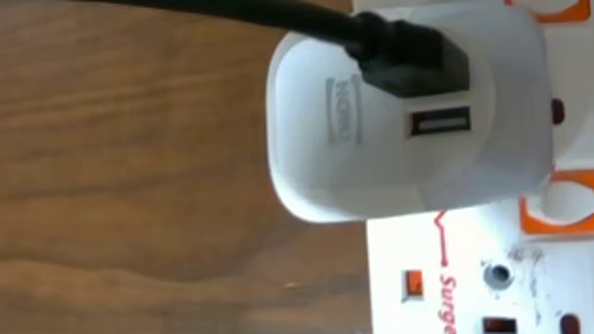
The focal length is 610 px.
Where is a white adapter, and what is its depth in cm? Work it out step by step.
Position in the image: (379, 153)
Endpoints: (267, 127), (548, 94)
Span in pixels = √((548 - 267)² + (127 - 94)²) = 283 px
Physical span ≈ 6.5 cm
Distance from the camera = focal length · physical span / span in pixels = 610 · 6.5 / 283 = 14.0 cm
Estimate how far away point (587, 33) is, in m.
0.157
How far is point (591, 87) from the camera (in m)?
0.157
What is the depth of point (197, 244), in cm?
22.5
